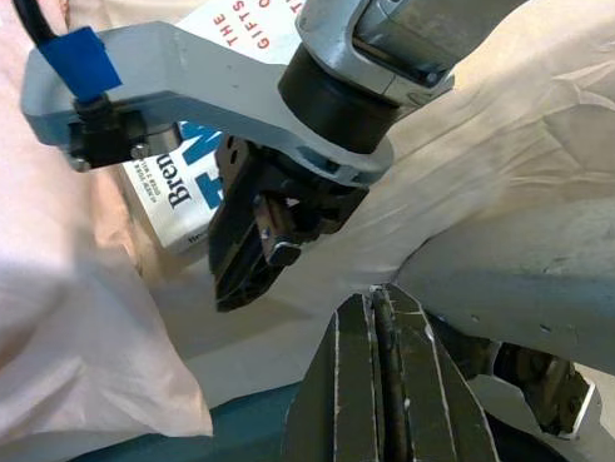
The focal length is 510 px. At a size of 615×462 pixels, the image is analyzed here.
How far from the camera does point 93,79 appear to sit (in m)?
0.157

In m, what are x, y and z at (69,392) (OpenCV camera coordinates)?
(-0.121, 0.082, 0.265)

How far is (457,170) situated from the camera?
32.5cm

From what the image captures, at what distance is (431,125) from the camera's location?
31.4 cm

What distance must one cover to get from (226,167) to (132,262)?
0.324 ft

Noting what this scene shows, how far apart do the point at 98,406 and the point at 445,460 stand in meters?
0.240

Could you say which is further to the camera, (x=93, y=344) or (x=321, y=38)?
(x=93, y=344)

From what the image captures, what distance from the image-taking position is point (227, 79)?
19.3 centimetres

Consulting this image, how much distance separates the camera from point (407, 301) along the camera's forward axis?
0.305ft

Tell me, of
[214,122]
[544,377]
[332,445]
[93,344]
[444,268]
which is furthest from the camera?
[544,377]

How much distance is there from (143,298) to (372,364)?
0.214 m

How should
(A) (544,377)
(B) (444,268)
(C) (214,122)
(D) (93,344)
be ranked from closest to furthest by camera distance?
(C) (214,122)
(D) (93,344)
(B) (444,268)
(A) (544,377)

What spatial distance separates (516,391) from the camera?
1.340 ft

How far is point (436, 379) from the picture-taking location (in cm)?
7.6

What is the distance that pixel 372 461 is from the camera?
0.213 ft

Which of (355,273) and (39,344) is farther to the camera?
(355,273)

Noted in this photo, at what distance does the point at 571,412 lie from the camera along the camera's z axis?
17.08 inches

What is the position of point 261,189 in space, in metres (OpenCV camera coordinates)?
(-0.020, -0.017, 0.221)

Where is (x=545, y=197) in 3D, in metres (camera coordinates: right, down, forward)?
(0.172, -0.024, 0.365)

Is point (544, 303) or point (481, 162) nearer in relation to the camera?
point (544, 303)

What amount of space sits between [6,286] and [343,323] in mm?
195

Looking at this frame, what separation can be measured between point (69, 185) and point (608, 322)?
0.978 feet

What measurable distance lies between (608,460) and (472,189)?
35.7cm
